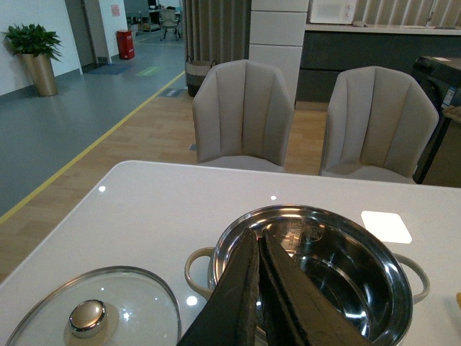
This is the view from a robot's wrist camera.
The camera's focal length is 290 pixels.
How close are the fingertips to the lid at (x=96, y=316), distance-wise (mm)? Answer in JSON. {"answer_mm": 369}
